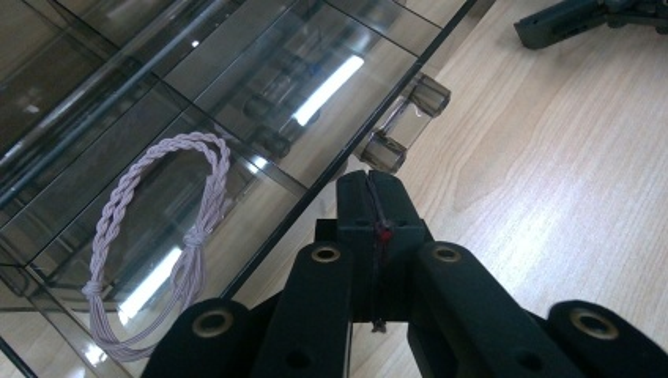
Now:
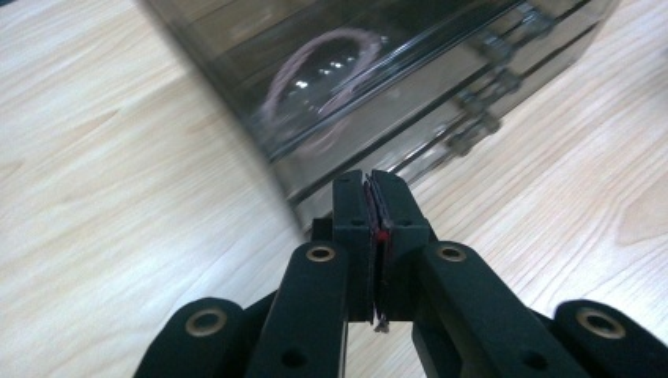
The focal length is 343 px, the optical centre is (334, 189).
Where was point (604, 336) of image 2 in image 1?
on the gripper
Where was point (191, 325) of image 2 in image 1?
on the gripper
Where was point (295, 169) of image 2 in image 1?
moved
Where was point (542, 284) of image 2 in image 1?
hidden
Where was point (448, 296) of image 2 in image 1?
on the gripper
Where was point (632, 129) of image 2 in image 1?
[461, 83]
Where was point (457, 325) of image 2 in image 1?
on the gripper
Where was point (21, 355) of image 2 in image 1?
out of view
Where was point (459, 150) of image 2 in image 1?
[280, 150]
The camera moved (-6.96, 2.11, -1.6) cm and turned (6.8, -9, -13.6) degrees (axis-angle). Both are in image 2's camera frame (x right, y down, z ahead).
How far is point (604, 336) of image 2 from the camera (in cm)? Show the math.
Same point in image 1: it moves with the camera, so can't triangulate
Depth by eye ≈ 5.4 cm
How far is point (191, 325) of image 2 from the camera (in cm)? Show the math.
Same point in image 1: it moves with the camera, so can't triangulate
Depth by eye ≈ 5.7 cm
